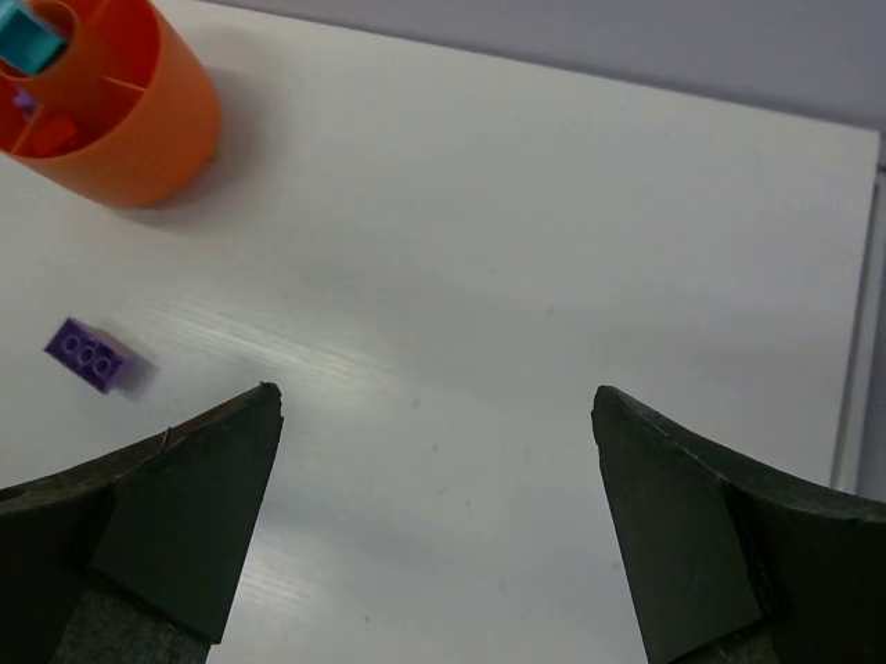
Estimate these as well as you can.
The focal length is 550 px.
quick one: gripper goes right, does it move away from the tub near (132, 118)?
Answer: yes
From the camera's view, is the teal brick near (28, 33) to the right of my hand?
Answer: no
Does forward motion of 0.1 meters put the gripper's fingertips on the near side of the point level with the tub near (132, 118)?
Answer: yes
